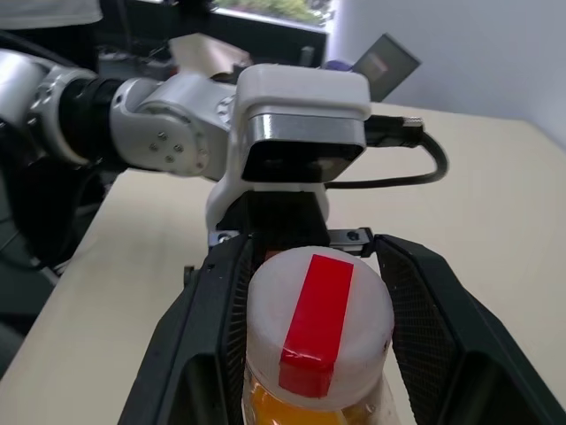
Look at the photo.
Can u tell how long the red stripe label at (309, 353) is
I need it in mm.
33

